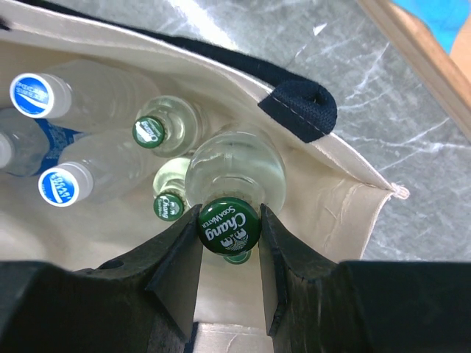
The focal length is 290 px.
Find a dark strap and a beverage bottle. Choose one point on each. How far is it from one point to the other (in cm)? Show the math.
Dark strap: at (302, 106), depth ≈ 14.8 cm
Beverage bottle: at (82, 95), depth ≈ 22.9 cm
Difference across the image ≈ 16.0 cm
Depth difference = 22.9 - 14.8 = 8.1 cm
Distance = √(difference across the image² + depth difference²) = √(16.0² + 8.1²) = 17.9 cm
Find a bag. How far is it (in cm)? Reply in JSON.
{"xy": [337, 194], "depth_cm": 20.0}
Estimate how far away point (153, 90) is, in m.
0.351
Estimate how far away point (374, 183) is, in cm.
16.8
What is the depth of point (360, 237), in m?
0.167
